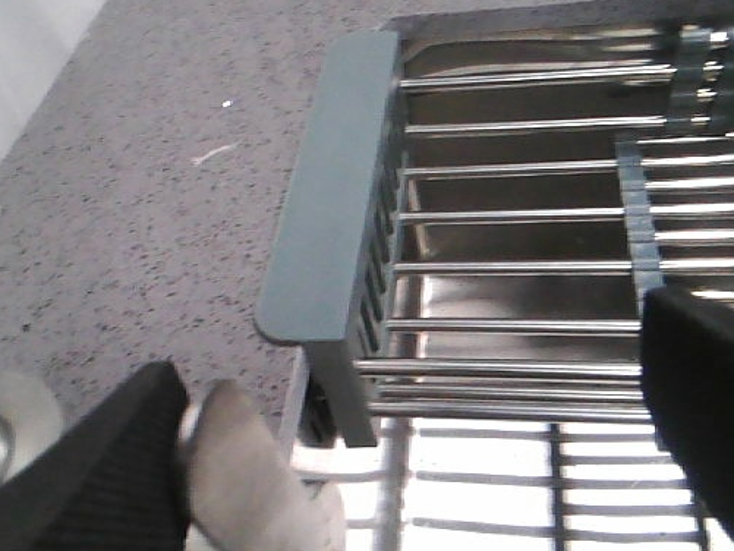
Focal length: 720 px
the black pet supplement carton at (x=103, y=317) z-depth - no black pet supplement carton in view
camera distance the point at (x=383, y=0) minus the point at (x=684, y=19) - 6.2 centimetres
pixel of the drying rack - (x=334, y=186)
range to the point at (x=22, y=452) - 15.2 centimetres
